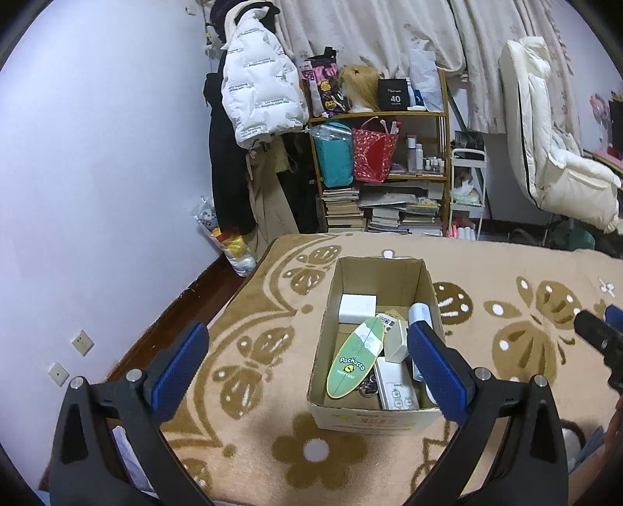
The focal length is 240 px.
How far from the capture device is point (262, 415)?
28.8 cm

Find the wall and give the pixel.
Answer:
[97, 195]

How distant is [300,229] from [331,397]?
3.708 ft

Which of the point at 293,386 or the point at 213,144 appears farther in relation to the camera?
the point at 213,144

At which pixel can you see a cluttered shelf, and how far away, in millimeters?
[389, 156], 1011 millimeters

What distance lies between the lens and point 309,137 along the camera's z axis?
1219 millimetres

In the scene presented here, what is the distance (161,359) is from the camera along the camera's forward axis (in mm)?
70

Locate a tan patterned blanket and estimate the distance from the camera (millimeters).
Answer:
[506, 311], 339 millimeters

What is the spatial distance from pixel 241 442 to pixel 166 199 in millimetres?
1121

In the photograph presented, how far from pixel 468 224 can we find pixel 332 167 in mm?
857

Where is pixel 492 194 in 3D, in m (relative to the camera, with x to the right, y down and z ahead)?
(1.163, -0.374, 1.157)

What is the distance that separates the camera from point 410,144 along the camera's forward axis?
104.6 centimetres

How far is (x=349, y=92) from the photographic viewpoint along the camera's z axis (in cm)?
99.0

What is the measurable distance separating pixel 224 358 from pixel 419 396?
334 mm

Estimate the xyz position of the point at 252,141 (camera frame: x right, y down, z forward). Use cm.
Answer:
(-22.6, -45.5, 88.3)

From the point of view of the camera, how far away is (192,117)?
1053mm

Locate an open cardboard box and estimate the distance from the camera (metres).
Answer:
(380, 271), 0.389 metres

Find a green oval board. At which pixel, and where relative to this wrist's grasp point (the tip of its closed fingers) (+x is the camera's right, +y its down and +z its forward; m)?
(355, 356), offset (0.068, 0.111, 0.186)

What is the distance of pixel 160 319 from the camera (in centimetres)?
101.2

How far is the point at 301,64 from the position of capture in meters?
0.905

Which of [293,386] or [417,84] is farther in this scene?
[417,84]

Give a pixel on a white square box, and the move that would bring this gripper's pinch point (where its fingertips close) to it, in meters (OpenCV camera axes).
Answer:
(357, 308), offset (0.084, 0.057, 0.266)

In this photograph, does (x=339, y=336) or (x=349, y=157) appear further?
(x=349, y=157)
